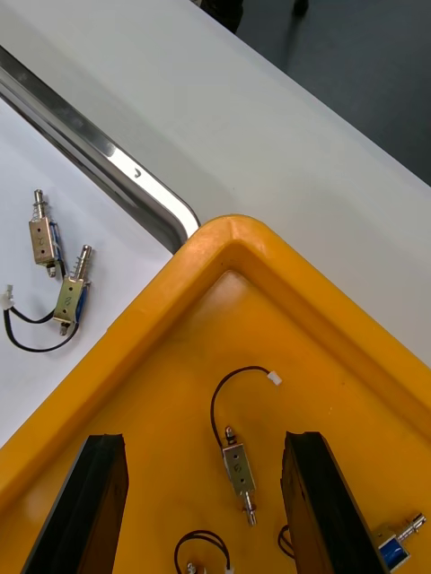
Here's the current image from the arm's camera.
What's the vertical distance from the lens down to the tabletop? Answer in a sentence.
It's 24.8cm up.
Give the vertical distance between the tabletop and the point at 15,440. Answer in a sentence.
Its height is 7.0cm.
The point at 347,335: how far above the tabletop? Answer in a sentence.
It's 6.9cm up.
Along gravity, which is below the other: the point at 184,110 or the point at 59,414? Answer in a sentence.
The point at 184,110 is lower.
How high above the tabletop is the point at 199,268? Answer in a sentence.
It's 7.0cm up.
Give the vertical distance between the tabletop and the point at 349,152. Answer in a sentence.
It's 0.0cm up.
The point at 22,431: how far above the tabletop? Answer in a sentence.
Its height is 7.0cm.
